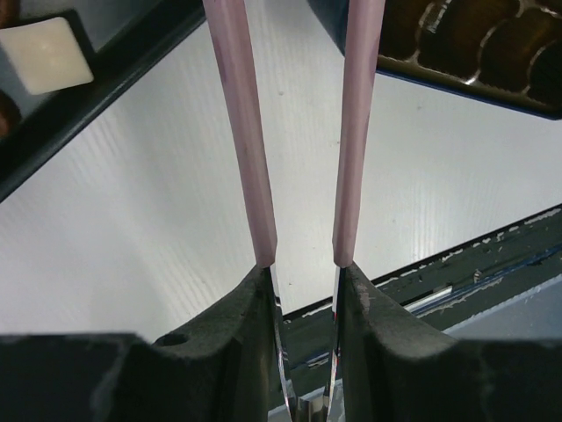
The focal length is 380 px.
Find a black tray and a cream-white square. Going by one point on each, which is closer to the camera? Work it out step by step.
Black tray: at (133, 30), depth ≈ 17.9 cm
Cream-white square: at (40, 44), depth ≈ 15.8 cm
Depths: 15.8 < 17.9
Closer: cream-white square
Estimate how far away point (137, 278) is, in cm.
25.5
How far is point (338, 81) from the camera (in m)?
0.23
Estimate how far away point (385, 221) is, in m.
0.31
